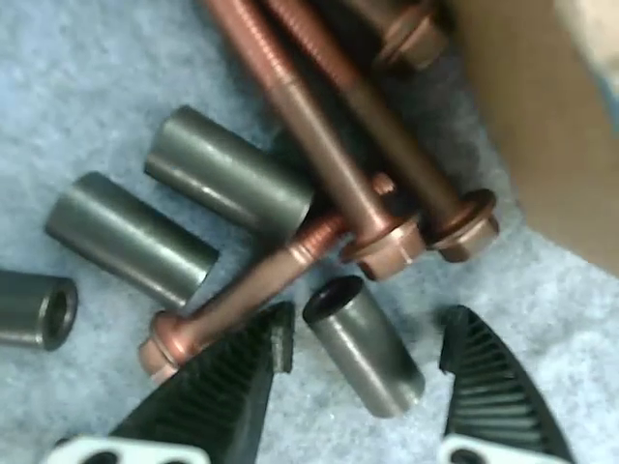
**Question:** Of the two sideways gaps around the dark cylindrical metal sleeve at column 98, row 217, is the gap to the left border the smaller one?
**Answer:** yes

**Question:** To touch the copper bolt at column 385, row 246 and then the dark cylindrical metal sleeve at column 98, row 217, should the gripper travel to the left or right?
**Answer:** left

